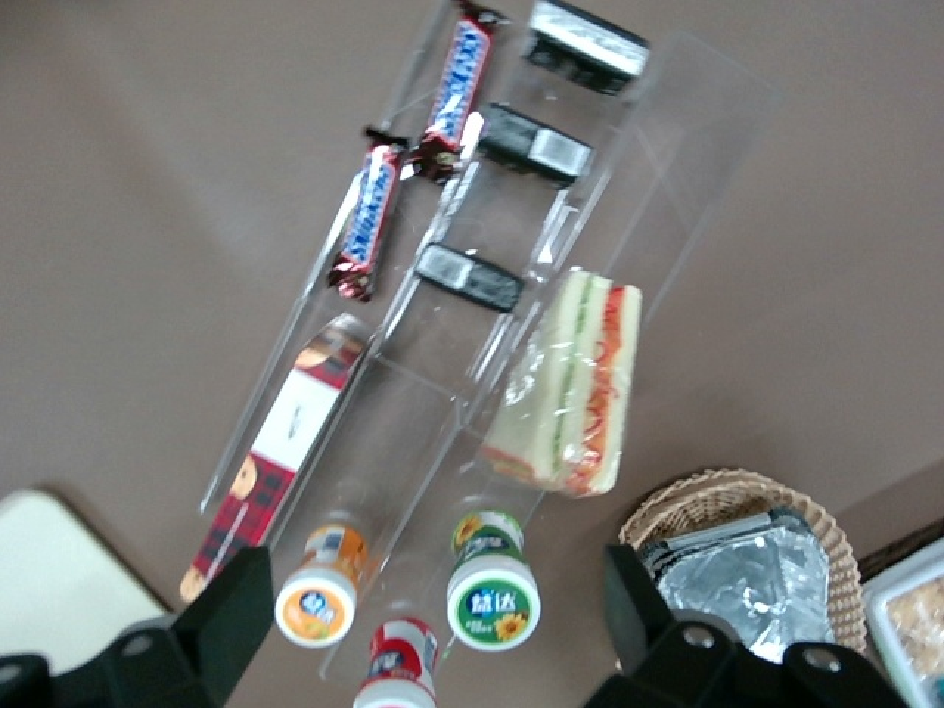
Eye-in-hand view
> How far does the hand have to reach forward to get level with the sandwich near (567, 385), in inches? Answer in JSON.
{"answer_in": 6.5}
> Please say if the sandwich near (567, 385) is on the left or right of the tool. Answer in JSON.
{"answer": "right"}
